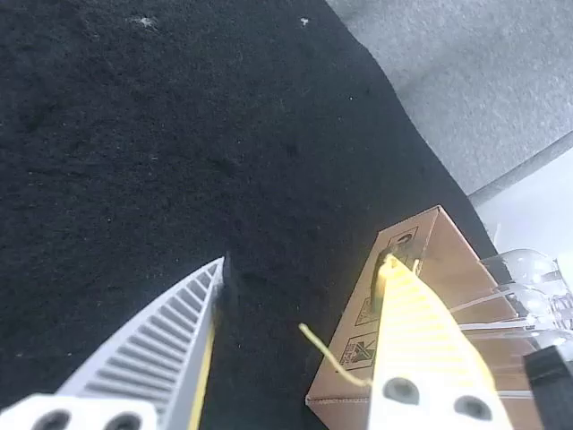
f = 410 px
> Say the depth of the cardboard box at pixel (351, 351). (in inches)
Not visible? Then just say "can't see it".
8.3 inches
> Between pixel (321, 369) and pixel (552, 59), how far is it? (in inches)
17.0 inches
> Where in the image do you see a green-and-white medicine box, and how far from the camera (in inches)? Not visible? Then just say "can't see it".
can't see it
